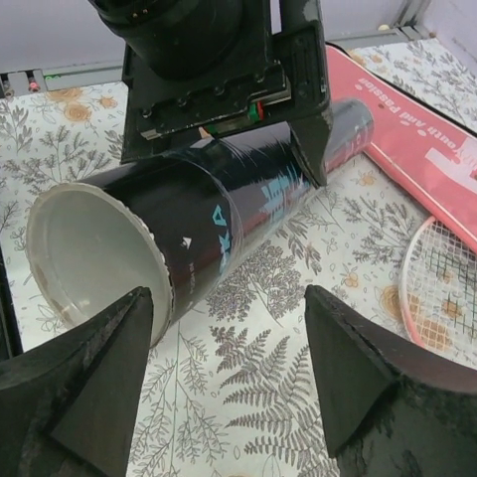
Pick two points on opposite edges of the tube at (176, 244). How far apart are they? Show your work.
Physical span ≈ 6.1 cm
Edge pixels: (150, 159), (195, 302)
Span in the image = √((195 - 150)² + (302 - 159)²) = 150 px
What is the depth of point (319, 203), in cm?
47.5
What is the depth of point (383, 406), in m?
0.07
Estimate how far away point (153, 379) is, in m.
0.35
